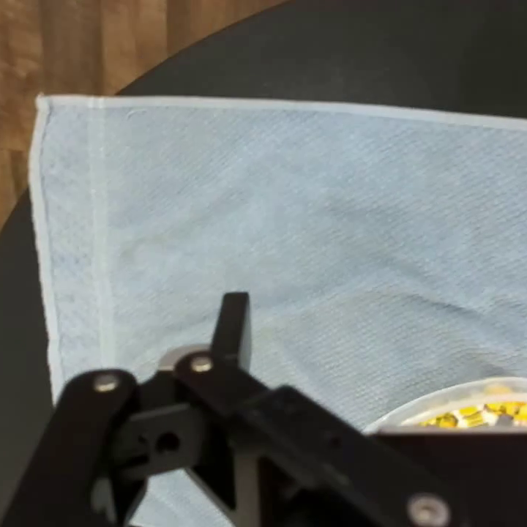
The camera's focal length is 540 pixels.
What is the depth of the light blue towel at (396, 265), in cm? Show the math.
Actual span ≈ 22.0 cm
Edges: (391, 409), (403, 109)
Span in pixels = √((403 - 391)² + (409 - 109)²) = 300 px
Distance from the camera = focal length · actual span / span in pixels = 540 · 22.0 / 300 = 39.6 cm
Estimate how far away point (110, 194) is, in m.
0.434
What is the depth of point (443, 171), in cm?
35.4
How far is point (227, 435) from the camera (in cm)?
10.0
